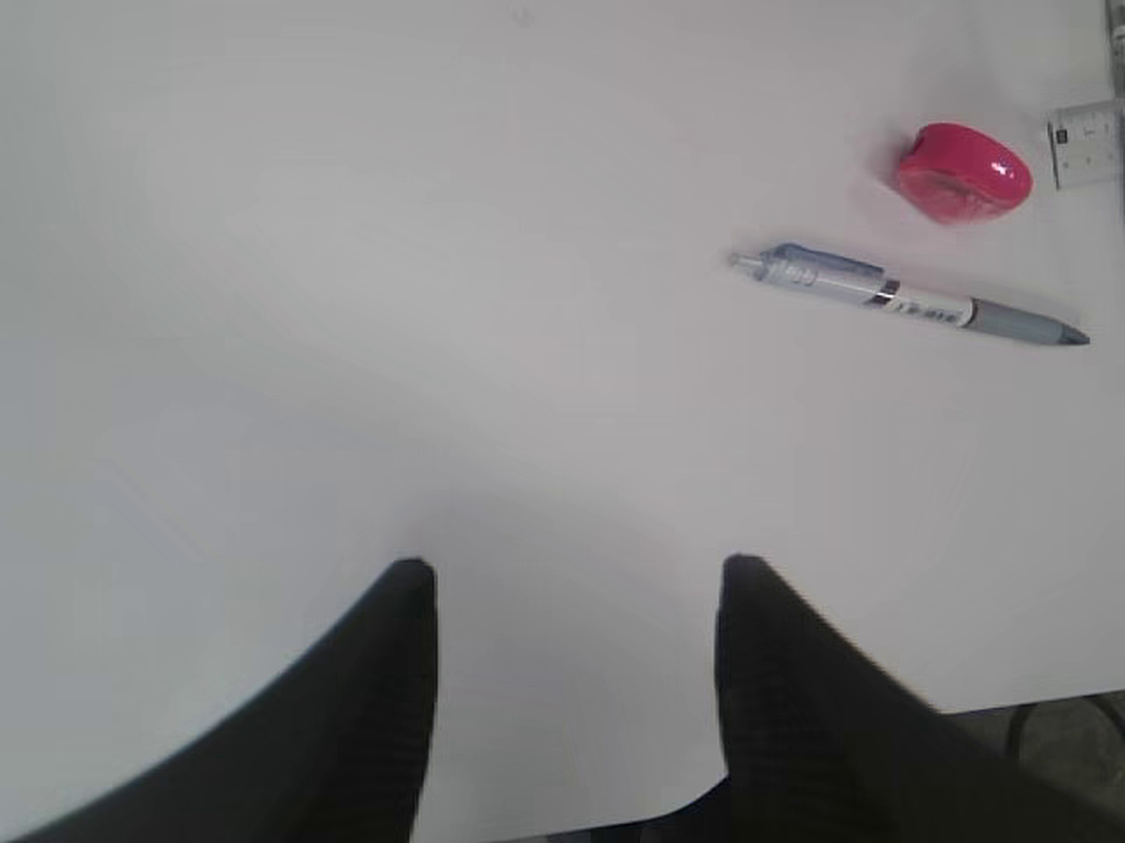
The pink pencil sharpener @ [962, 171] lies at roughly 29.4 cm from the camera.
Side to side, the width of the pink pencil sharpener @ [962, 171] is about 4.2 cm.
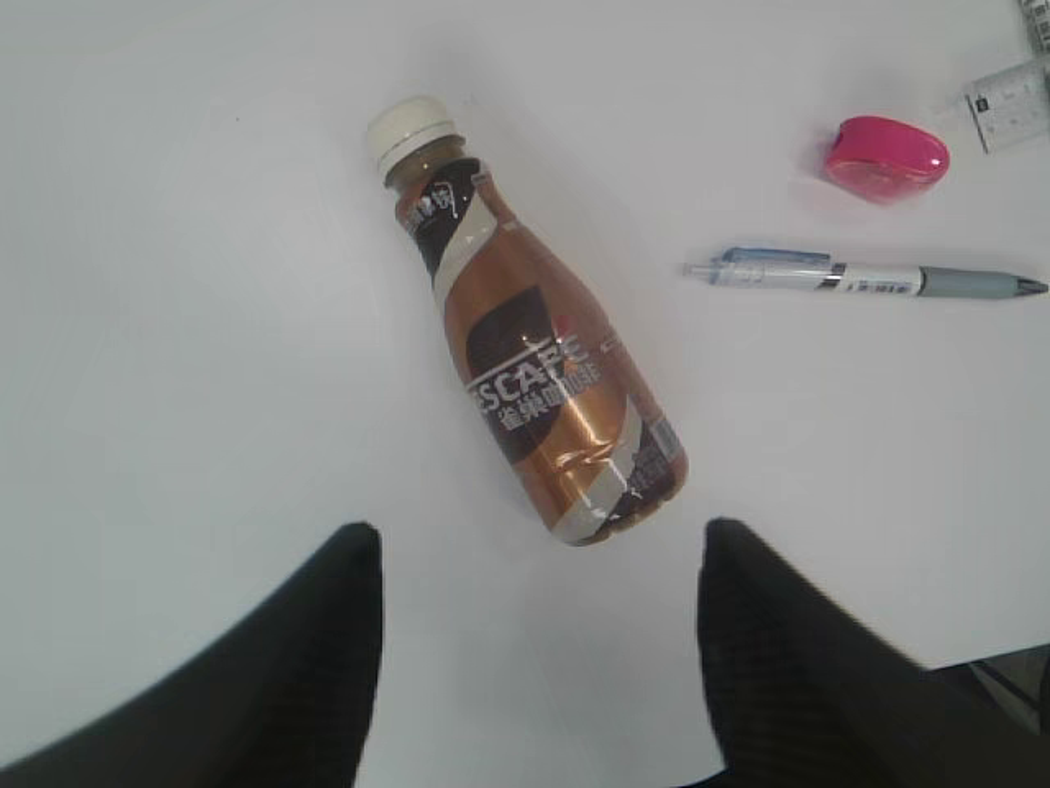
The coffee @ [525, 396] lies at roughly 26.8 cm from the camera.
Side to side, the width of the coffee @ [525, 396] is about 5.3 cm.
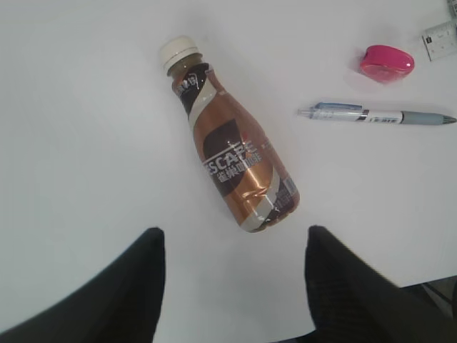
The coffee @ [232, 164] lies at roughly 26.6 cm from the camera.
